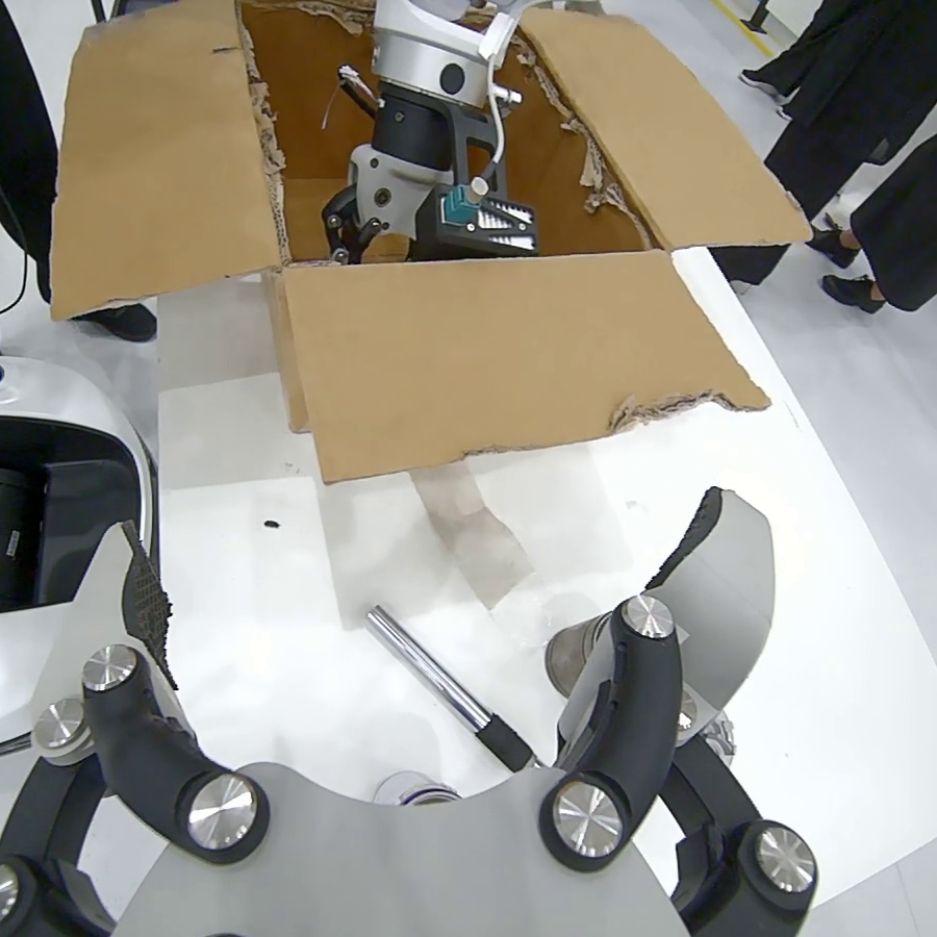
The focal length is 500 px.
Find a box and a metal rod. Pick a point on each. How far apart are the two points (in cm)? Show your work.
Box: at (210, 133), depth ≈ 28.2 cm
Metal rod: at (386, 629), depth ≈ 32.7 cm
Difference across the image ≈ 31.5 cm
Depth difference = 32.7 - 28.2 = 4.5 cm
Straight-line distance = √(difference across the image² + depth difference²) = √(31.5² + 4.5²) = 31.8 cm
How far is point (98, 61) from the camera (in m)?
0.32
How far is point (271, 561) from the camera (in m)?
0.34
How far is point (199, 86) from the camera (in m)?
0.30
